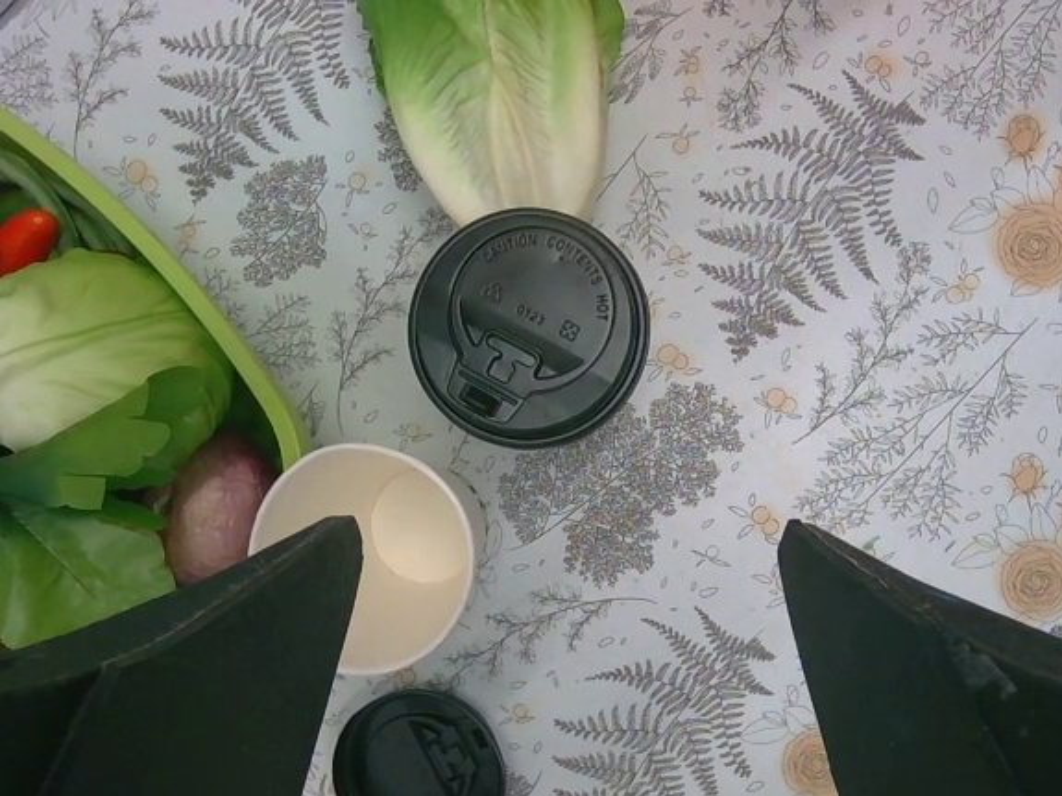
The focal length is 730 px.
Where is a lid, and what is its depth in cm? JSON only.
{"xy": [531, 305], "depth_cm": 26.2}
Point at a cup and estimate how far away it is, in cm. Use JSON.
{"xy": [420, 521], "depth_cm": 37.8}
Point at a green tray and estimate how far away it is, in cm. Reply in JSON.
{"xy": [80, 183], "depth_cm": 30.5}
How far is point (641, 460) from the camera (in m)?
0.38
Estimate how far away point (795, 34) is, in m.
0.37
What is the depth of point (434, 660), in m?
0.38
